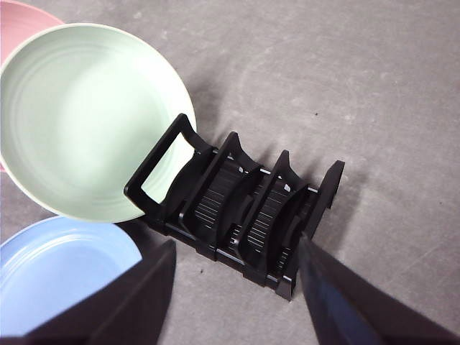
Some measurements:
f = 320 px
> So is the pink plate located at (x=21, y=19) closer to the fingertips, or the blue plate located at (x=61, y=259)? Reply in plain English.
Between the pink plate located at (x=21, y=19) and the blue plate located at (x=61, y=259), the end effector is closest to the blue plate.
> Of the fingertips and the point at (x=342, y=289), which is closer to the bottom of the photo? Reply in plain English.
The point at (x=342, y=289) is closer to the bottom edge than the fingertips.
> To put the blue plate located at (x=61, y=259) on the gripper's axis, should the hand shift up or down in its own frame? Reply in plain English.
In the tool frame, the vertical direction toward the blue plate located at (x=61, y=259) is down.
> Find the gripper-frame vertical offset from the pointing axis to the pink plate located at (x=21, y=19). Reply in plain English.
The up/down move of the end effector in its own frame that lines it up with the pink plate located at (x=21, y=19) is 10.2 cm up.
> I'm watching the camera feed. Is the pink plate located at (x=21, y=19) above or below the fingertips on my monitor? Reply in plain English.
In the image, the pink plate located at (x=21, y=19) is above the fingertips.
